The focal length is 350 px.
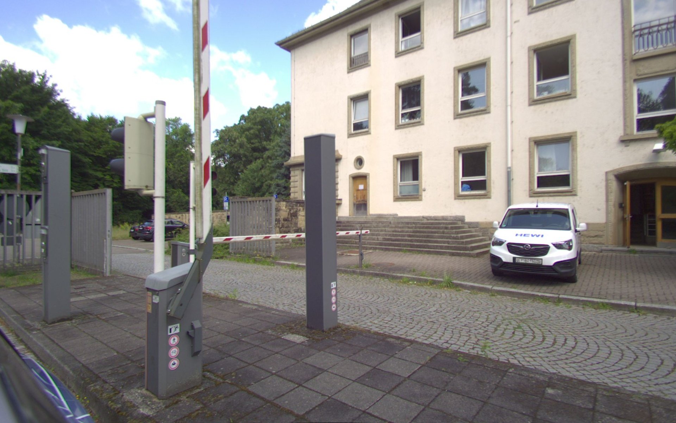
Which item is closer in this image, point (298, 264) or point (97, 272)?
point (97, 272)

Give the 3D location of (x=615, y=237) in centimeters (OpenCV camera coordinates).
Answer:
(957, 90, 1191)

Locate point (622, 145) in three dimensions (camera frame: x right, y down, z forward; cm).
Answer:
(981, -213, 1189)

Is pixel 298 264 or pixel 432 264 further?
pixel 298 264

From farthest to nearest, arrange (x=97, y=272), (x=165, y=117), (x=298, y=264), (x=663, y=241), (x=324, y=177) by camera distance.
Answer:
(x=663, y=241) → (x=298, y=264) → (x=97, y=272) → (x=324, y=177) → (x=165, y=117)

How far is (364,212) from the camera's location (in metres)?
18.6

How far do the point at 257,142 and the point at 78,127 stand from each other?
87.7 ft

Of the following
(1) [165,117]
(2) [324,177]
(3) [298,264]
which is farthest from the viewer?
(3) [298,264]

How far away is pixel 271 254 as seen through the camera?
41.1 feet

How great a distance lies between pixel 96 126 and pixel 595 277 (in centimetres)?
6313

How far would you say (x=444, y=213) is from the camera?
1578cm

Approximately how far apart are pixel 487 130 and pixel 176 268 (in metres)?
12.9

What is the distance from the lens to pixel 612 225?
12.0m

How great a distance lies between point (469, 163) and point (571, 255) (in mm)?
12832

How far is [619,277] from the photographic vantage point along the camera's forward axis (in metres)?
8.19

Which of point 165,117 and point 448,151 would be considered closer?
point 165,117

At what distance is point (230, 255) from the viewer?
46.2 feet

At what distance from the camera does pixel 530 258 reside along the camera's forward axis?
25.3ft

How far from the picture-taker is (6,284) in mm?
7165

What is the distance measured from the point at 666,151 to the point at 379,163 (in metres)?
10.7

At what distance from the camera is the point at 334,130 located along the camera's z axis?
3.99 metres

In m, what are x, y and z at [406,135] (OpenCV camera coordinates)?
(3.56, -3.54, 17.04)

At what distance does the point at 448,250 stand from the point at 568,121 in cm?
657
